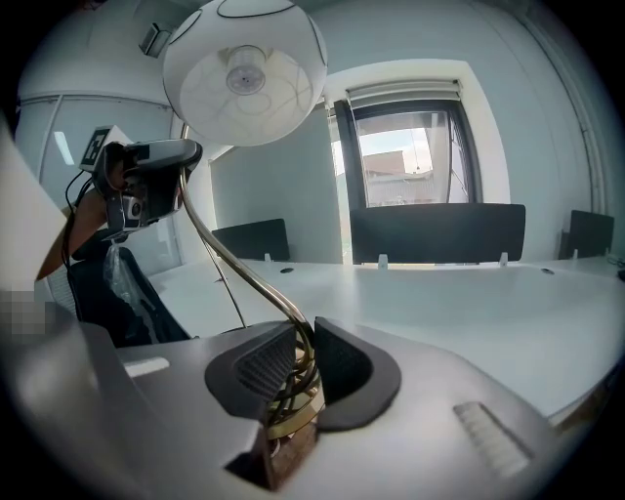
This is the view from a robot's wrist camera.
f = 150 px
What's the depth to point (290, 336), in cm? 9.2 cm
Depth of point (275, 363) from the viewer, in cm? 7.7 cm
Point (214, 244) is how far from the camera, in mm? 101 mm
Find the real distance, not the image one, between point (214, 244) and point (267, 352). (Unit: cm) 8.5 cm
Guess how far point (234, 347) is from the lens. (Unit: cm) 6.1 cm
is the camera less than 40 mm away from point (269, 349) nope
